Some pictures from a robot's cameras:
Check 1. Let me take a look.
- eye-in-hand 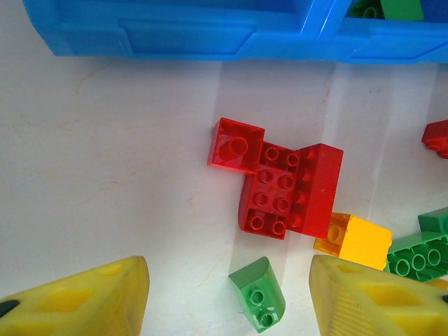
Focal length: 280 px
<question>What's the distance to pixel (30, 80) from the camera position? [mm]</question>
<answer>175 mm</answer>
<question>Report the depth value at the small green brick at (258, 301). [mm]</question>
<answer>170 mm</answer>
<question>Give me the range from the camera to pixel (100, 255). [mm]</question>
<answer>178 mm</answer>
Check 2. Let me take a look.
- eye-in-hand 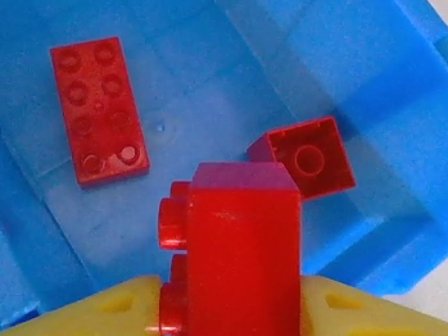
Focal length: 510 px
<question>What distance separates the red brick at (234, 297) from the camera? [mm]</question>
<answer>83 mm</answer>
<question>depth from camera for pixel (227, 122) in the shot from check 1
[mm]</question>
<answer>182 mm</answer>
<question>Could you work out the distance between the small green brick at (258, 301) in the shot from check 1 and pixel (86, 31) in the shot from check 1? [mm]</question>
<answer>180 mm</answer>
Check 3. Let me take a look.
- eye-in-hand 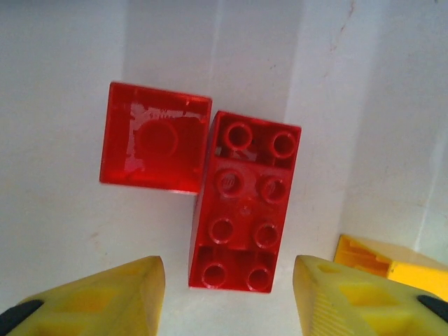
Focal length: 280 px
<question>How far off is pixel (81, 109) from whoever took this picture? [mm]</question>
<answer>103 mm</answer>
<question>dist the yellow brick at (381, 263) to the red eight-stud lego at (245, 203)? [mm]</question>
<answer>57 mm</answer>
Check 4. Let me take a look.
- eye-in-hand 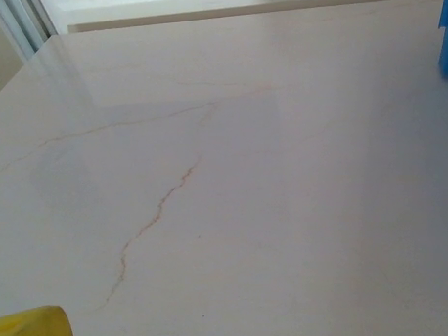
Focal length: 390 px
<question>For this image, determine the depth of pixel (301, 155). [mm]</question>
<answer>237 mm</answer>
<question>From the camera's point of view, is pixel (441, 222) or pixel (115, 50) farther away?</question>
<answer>pixel (115, 50)</answer>
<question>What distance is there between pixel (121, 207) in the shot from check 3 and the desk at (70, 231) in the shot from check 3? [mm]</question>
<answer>21 mm</answer>
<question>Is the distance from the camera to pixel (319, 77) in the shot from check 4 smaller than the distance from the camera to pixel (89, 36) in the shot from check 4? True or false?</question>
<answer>true</answer>
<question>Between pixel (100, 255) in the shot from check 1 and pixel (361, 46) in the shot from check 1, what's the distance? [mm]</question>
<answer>223 mm</answer>
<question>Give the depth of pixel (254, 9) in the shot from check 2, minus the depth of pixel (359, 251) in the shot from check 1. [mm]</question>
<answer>43 mm</answer>
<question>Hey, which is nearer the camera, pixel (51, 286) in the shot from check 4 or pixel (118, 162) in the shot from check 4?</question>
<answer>pixel (51, 286) in the shot from check 4</answer>
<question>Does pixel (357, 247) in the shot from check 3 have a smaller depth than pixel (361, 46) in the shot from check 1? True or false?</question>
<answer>true</answer>
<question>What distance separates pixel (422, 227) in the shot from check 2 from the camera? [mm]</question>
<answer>205 mm</answer>
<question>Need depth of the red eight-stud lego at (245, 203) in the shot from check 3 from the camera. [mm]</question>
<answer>96 mm</answer>
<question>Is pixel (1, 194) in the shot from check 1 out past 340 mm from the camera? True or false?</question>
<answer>false</answer>
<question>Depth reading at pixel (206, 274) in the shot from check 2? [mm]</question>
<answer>83 mm</answer>
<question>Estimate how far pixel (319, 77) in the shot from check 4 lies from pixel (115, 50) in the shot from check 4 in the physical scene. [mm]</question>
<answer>212 mm</answer>
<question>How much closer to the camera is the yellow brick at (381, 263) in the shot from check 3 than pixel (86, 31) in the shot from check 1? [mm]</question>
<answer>35 mm</answer>
